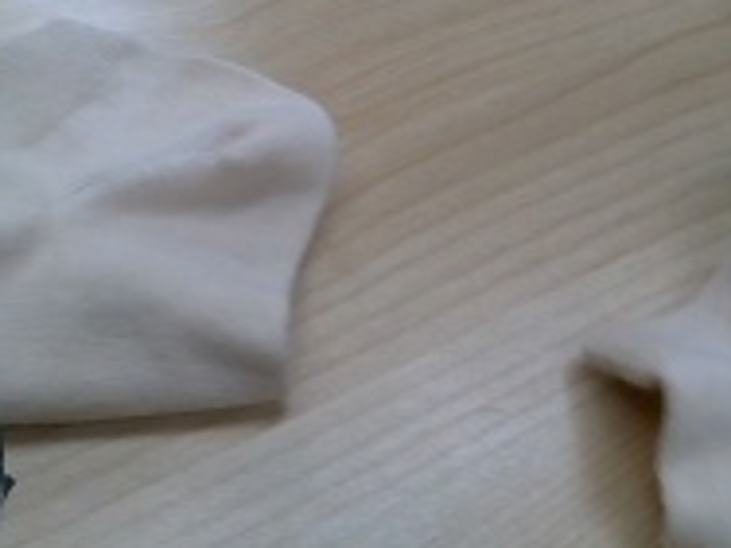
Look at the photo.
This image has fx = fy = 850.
Q: Which object has the greater depth, pixel (686,270) or pixel (215,343)?
(a) pixel (686,270)
(b) pixel (215,343)
A: a
Q: Compute the depth of pixel (258,297) in camera coordinates.
(a) 14.8 centimeters
(b) 31.0 centimeters
(c) 65.0 centimeters
(d) 136.2 centimeters
A: a
Q: Pixel (281,468) is less than 6 centimeters from camera, true?
(a) No
(b) Yes
A: a
Q: Of pixel (678,48) and pixel (414,351), which sits deeper in the scene?
(a) pixel (414,351)
(b) pixel (678,48)
A: b
Q: What's the distance to pixel (557,363) from the camera position?
(a) 16.6 centimeters
(b) 25.7 centimeters
A: a
Q: how far apart pixel (215,343) and pixel (281,468)
(a) 3.5 centimeters
(b) 5.1 centimeters
(c) 2.5 centimeters
A: c
